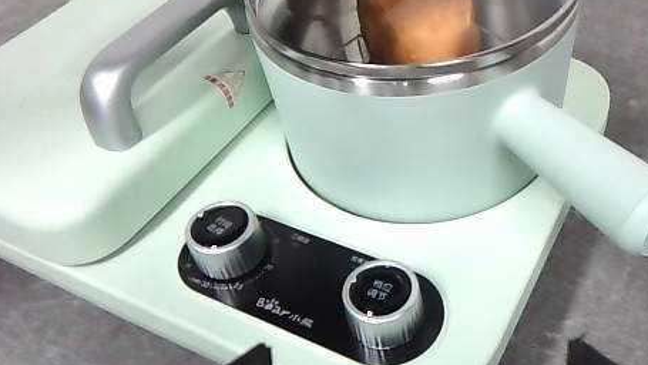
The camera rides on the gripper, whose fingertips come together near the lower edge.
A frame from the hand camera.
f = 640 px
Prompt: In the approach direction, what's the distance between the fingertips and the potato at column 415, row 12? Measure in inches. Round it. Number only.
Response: 8

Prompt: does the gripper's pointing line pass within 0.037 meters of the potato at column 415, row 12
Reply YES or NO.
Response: NO

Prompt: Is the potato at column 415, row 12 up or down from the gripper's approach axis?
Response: up

